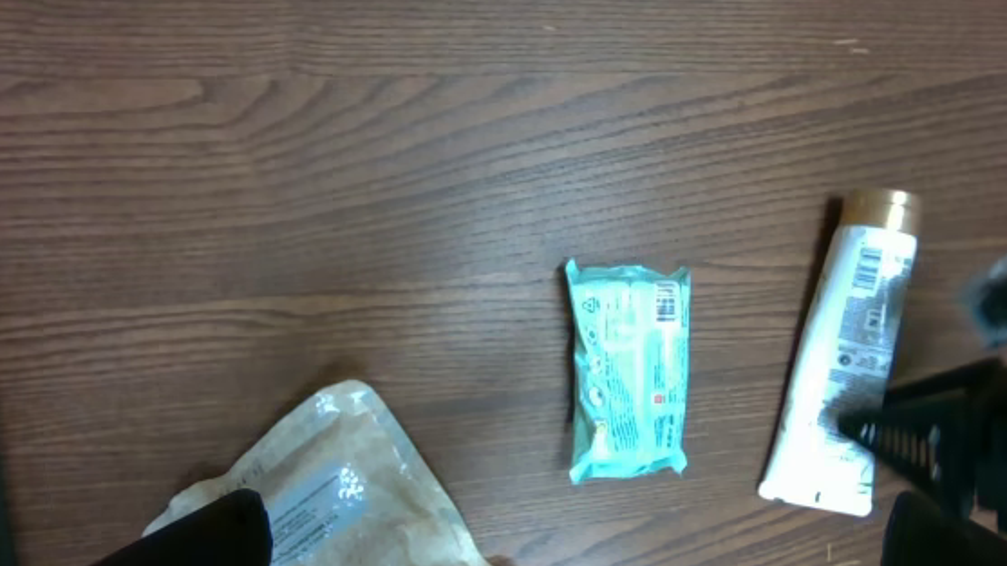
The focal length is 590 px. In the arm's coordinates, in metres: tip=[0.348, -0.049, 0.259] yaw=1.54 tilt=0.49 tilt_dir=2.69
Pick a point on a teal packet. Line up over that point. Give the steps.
Teal packet: at (630, 302)
Spot straight below the gripper: (472, 366)
Offset right in the picture ≈ 0.090 m
Offset up in the picture ≈ 0.039 m
Picture right, in the arm's axes = (cos(yaw), sin(yaw)) = (cos(1.54), sin(1.54)) = (0.031, 1.000)
Picture up, in the arm's axes = (-sin(yaw), cos(yaw)) = (-1.000, 0.031)
Move = offset right * picture right + offset up * picture up = 0.090 * (0.031, 1.000) + 0.039 * (-1.000, 0.031) = (-0.036, 0.091) m
Target = tip + move = (0.348, -0.049) + (-0.036, 0.091) = (0.312, 0.042) m
Distance to move = sqrt((-0.036)^2 + 0.091^2) = 0.098 m
Lined up to begin with (within 0.02 m)? 0.098 >= 0.02, so no
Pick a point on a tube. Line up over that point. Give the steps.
Tube: at (819, 471)
Spot straight below the gripper: (472, 366)
Offset right in the picture ≈ 0.222 m
Offset up in the picture ≈ -0.069 m
Picture right, in the arm's axes = (cos(yaw), sin(yaw)) = (cos(1.54), sin(1.54)) = (0.031, 1.000)
Picture up, in the arm's axes = (-sin(yaw), cos(yaw)) = (-1.000, 0.031)
Move = offset right * picture right + offset up * picture up = 0.222 * (0.031, 1.000) + (-0.069) * (-1.000, 0.031) = (0.076, 0.220) m
Target = tip + move = (0.348, -0.049) + (0.076, 0.220) = (0.424, 0.171) m
Distance to move = sqrt(0.076^2 + 0.220^2) = 0.233 m
Lined up to begin with (within 0.02 m)? 0.233 >= 0.02, so no
